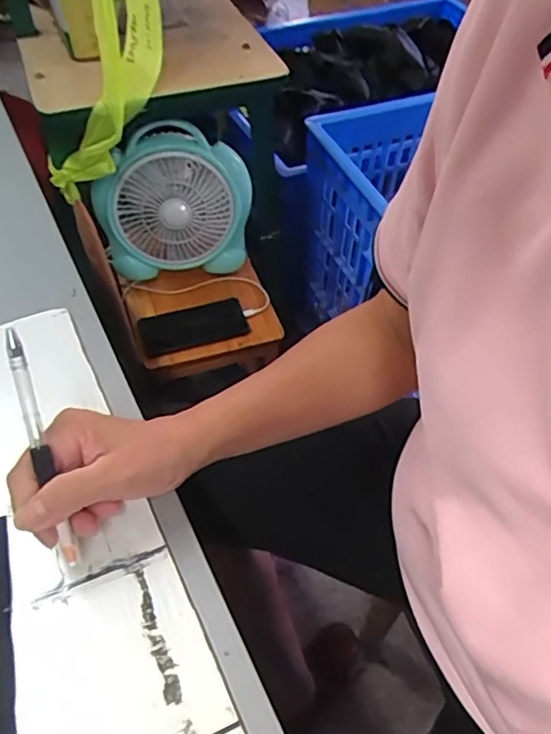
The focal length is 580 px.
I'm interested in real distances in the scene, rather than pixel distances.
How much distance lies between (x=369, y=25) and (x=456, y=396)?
1431 millimetres

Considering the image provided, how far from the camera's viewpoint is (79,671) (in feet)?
1.116

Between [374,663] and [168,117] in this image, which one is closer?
[168,117]

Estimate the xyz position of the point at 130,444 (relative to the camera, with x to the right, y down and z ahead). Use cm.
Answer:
(-9.0, 4.8, 36.3)

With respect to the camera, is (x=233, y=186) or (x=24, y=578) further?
(x=233, y=186)

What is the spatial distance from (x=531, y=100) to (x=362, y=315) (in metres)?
0.244

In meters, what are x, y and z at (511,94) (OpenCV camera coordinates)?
(0.094, -0.109, 0.234)

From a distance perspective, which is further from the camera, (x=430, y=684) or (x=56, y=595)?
(x=430, y=684)

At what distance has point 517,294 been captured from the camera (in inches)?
9.70

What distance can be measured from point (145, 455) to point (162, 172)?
64.8 centimetres

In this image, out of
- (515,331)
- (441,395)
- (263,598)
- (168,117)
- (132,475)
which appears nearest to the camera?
(515,331)

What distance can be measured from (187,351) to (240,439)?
1.567 feet

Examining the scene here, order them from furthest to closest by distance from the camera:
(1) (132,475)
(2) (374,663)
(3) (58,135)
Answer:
(2) (374,663)
(3) (58,135)
(1) (132,475)

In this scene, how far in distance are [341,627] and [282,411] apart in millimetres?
758

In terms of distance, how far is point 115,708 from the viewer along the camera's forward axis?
12.95 inches

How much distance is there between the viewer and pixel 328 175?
1.041 meters

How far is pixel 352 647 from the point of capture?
1.015 m

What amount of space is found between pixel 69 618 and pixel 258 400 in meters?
0.185

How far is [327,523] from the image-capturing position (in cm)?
57.4

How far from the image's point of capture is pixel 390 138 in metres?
1.098

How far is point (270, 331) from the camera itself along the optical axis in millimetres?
927

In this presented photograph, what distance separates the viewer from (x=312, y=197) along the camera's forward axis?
42.43 inches

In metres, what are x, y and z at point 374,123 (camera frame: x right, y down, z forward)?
(0.180, -0.441, 1.056)
